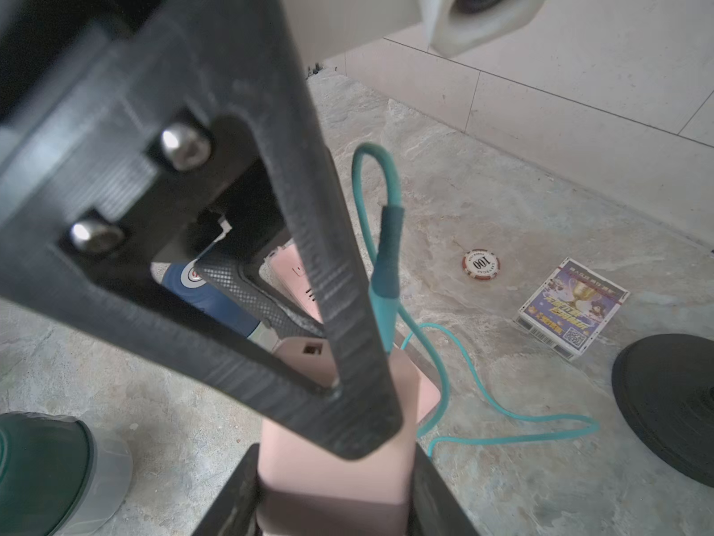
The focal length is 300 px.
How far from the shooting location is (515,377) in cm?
29.7

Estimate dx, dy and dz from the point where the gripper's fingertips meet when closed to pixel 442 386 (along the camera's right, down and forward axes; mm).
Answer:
(88, 50, 197)

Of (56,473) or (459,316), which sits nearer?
(56,473)

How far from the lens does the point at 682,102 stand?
34.1cm

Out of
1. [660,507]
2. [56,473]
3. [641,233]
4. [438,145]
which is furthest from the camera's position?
[438,145]

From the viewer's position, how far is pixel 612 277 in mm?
352

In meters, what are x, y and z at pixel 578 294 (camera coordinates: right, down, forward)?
(0.220, 0.026, 0.321)

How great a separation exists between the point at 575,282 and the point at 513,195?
0.475 feet

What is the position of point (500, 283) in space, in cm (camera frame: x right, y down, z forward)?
(15.9, 1.8, 35.6)

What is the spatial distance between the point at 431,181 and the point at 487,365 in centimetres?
25.9

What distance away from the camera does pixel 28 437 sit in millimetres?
187

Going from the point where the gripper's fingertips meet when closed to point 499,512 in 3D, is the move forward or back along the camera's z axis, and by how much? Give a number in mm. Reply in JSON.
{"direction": "forward", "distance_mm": 148}

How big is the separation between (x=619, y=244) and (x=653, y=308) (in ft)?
0.252

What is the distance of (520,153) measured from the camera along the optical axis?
485 mm

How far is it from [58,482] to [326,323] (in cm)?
28.0

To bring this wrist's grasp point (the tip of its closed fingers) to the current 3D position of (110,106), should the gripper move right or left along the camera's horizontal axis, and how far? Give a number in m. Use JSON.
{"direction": "left", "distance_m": 0.030}

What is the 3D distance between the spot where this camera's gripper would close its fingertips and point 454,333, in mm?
257

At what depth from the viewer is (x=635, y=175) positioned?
39.8 centimetres

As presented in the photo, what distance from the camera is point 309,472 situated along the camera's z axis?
7.0cm

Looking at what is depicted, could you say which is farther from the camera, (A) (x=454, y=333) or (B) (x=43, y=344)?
(B) (x=43, y=344)

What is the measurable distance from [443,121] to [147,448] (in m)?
0.611

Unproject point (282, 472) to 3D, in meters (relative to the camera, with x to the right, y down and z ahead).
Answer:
(-0.019, 0.047, 0.070)

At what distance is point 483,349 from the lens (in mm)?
314

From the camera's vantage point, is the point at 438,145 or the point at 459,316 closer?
the point at 459,316

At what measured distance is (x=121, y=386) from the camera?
31.1 cm

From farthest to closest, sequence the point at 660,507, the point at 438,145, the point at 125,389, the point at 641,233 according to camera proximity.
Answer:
the point at 438,145
the point at 641,233
the point at 125,389
the point at 660,507

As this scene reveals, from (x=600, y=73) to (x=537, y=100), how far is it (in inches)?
2.67
